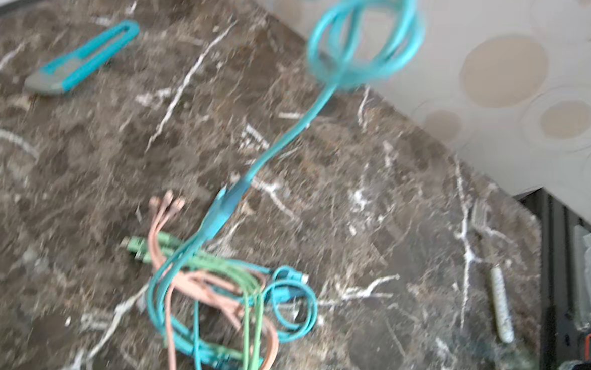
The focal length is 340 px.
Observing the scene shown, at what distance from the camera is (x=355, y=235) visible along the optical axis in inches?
15.80

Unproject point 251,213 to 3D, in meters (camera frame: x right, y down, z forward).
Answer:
(-0.049, 0.028, 0.351)

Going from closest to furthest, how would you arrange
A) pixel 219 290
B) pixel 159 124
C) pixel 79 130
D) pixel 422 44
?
pixel 219 290 < pixel 79 130 < pixel 159 124 < pixel 422 44

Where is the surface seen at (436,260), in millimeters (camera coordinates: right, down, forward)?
(164, 86, 441)

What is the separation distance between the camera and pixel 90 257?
25.5 cm

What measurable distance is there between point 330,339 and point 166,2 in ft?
1.494

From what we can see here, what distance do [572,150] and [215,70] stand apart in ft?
1.790

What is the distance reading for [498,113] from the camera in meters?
0.601

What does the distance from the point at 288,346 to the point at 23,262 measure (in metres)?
0.231

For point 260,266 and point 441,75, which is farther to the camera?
point 441,75

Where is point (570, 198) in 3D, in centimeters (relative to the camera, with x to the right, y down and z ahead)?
(43.4, 2.3, 63.5)

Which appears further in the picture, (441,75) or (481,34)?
(441,75)

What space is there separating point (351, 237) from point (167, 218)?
8.13 inches

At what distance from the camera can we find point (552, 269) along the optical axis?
0.531m

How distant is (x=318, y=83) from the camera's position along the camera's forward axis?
0.519 meters

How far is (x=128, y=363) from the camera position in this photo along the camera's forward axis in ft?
0.762

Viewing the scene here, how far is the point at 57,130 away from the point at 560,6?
24.21 inches

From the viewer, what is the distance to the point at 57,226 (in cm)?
25.4

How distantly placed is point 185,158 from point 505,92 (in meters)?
0.497

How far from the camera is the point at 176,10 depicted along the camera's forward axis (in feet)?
1.518

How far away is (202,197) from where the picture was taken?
333 millimetres

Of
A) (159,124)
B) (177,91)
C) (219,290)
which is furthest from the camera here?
(177,91)
